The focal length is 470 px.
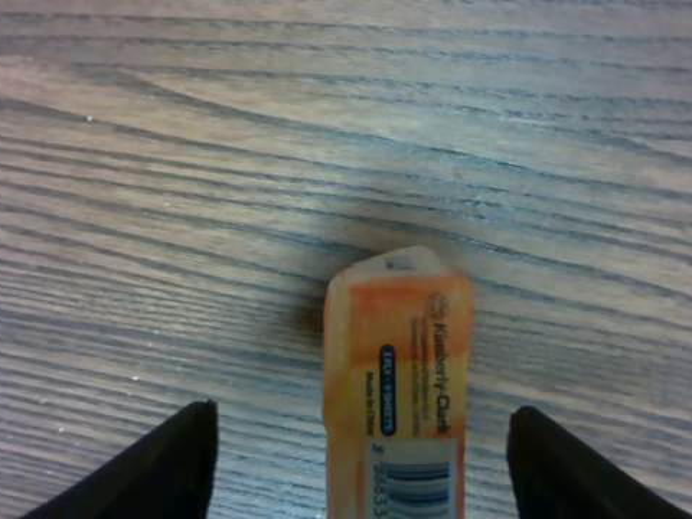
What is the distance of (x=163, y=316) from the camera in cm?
13.6

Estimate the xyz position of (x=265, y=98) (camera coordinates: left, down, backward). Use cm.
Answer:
(2.2, -4.5, -13.1)

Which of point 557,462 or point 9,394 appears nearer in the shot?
point 557,462

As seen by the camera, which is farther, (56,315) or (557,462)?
(56,315)

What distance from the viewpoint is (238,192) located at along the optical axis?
132 mm

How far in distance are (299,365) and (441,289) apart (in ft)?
0.221

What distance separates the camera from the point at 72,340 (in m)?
0.140

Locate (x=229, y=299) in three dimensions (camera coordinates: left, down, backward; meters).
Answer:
(0.033, 0.011, -0.134)

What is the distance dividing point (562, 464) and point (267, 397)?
8.6 cm

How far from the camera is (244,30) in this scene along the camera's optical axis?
13.1cm

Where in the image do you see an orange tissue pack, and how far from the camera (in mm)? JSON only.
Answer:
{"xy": [397, 389], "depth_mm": 76}

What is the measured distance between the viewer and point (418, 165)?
12.7 cm

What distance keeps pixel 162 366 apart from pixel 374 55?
10.6cm

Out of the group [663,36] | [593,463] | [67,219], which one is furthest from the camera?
[67,219]

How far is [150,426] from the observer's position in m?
0.138

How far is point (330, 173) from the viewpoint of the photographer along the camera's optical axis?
0.424 feet

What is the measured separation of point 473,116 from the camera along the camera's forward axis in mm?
124

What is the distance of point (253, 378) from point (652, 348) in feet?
0.360
